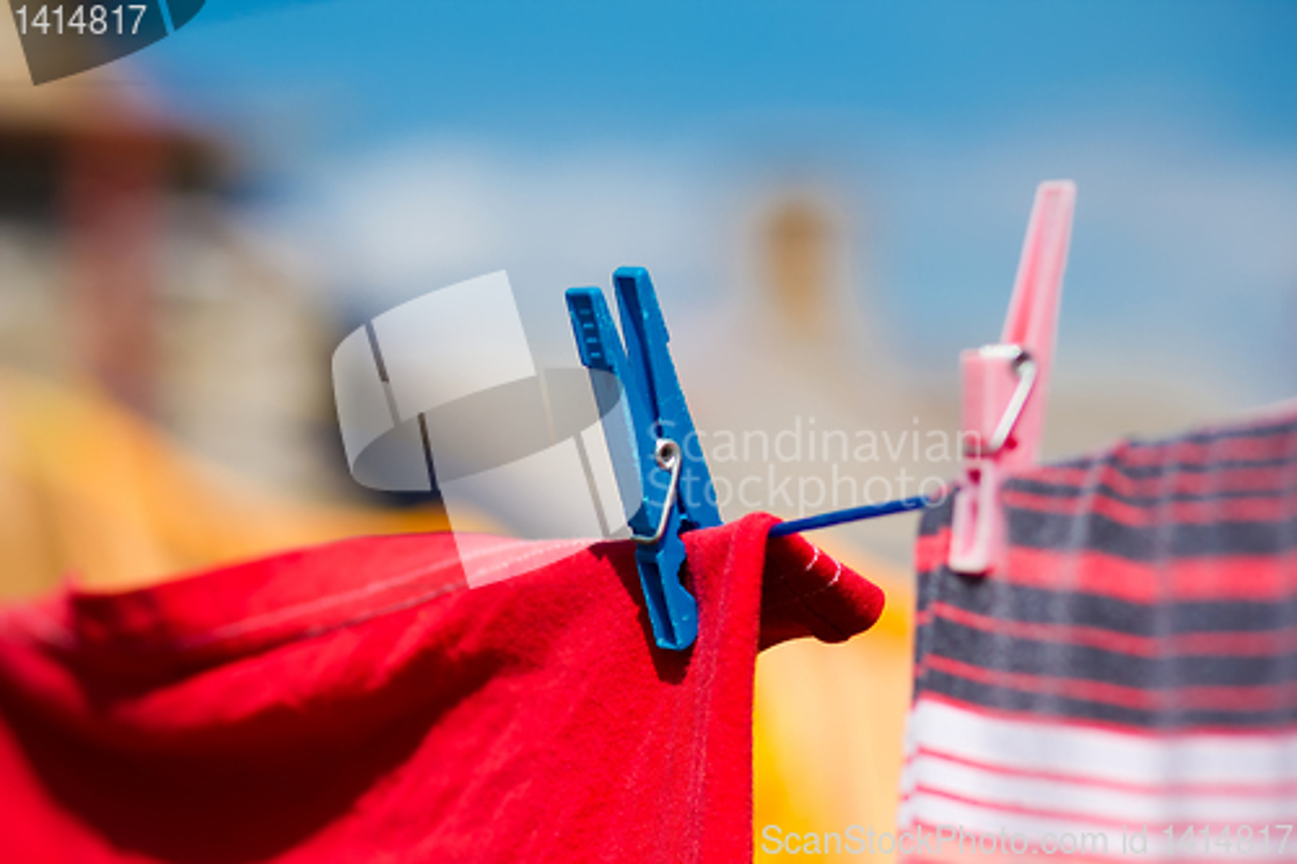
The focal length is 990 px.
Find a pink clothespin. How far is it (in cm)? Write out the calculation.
Location: (1010, 382)
Opposite edges: (963, 569), (1062, 180)
Apparent size = √((1062 - 963)² + (569 - 180)²) = 401 px
Physical size ≈ 6.5 cm
Depth = focal length × physical size / apparent size = 990 × 6.5 / 401 = 16.0 cm
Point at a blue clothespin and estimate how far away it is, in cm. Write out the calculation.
Location: (649, 442)
Opposite edges: (613, 273), (688, 644)
Apparent size = √((688 - 613)² + (644 - 273)²) = 379 px
Physical size ≈ 7.7 cm
Depth = focal length × physical size / apparent size = 990 × 7.7 / 379 = 20.1 cm
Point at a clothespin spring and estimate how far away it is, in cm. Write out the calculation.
Location: (673, 489)
Opposite edges: (652, 543), (673, 442)
Apparent size = √((673 - 652)² + (543 - 442)²) = 103 px
Physical size ≈ 2.1 cm
Depth = focal length × physical size / apparent size = 990 × 2.1 / 103 = 20.2 cm
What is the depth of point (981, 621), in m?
0.16
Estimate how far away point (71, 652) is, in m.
0.17
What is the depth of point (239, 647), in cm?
18.0
